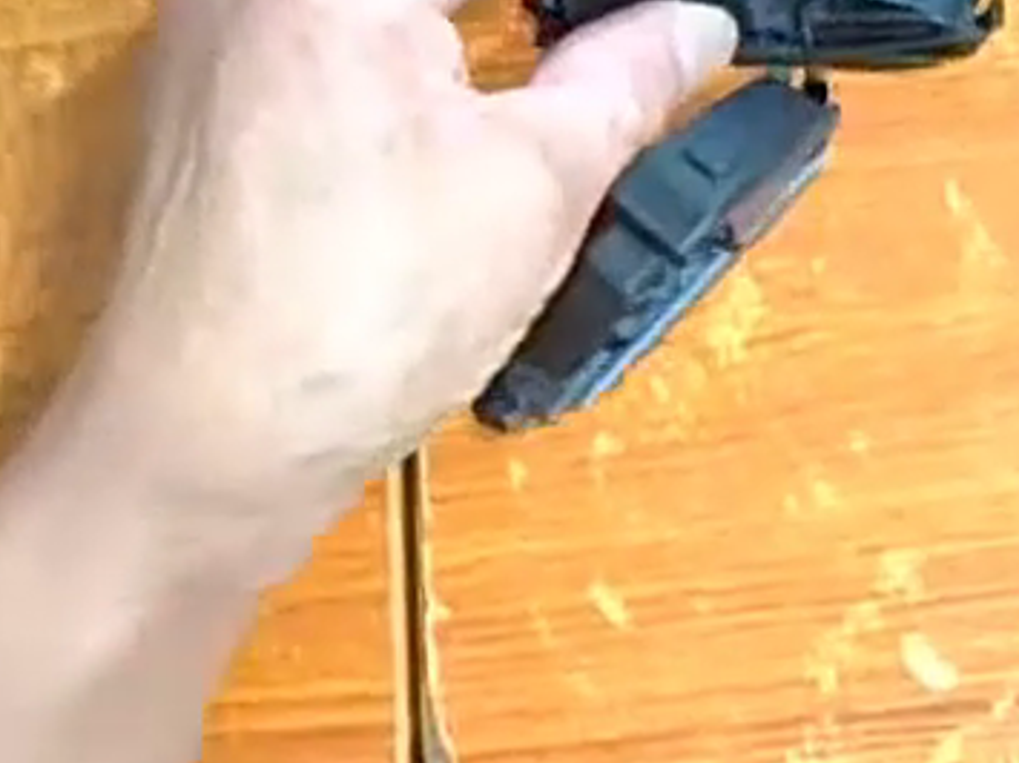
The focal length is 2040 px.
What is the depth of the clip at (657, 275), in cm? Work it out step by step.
Edges: (820, 80), (480, 424)
Actual span ~ 8.2 cm
Apparent span = sqrt((820 - 480)**2 + (424 - 80)**2) = 484 px
Distance = focal length * actual span / apparent span = 2040 * 8.2 / 484 = 34.6 cm
